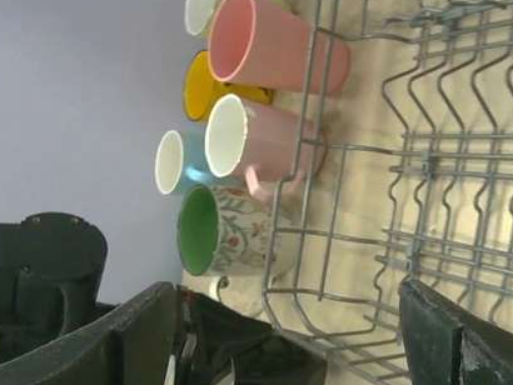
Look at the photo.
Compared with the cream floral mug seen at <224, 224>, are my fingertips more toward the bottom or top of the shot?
bottom

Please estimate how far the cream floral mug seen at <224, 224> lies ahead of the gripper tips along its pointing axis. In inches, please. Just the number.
10

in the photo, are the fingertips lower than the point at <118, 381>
no

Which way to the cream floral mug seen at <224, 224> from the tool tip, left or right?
left

